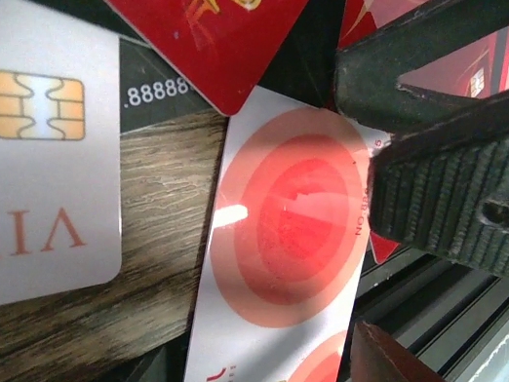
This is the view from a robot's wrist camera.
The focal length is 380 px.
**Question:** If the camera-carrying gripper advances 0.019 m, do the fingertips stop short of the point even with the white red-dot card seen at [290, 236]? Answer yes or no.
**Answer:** no

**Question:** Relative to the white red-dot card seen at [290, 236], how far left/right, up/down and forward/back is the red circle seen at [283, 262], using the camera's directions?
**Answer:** 0.002 m left, 0.006 m down, 0.000 m forward

